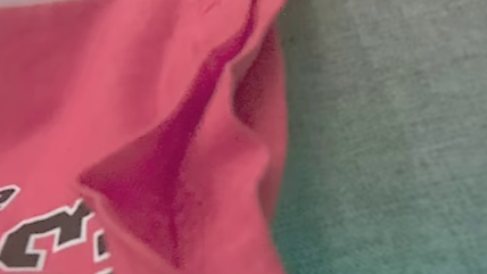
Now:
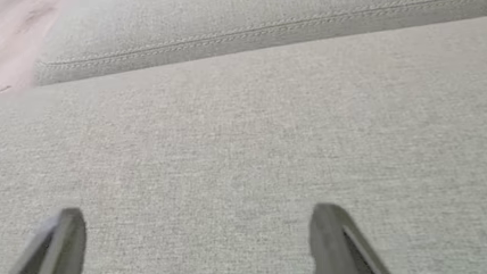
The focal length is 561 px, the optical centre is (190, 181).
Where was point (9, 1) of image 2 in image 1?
out of view
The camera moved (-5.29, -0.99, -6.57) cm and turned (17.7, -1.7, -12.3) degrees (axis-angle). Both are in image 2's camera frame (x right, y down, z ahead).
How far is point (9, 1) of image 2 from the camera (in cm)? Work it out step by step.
Same point in image 1: out of view, so can't triangulate
Estimated depth ≈ 227.8 cm
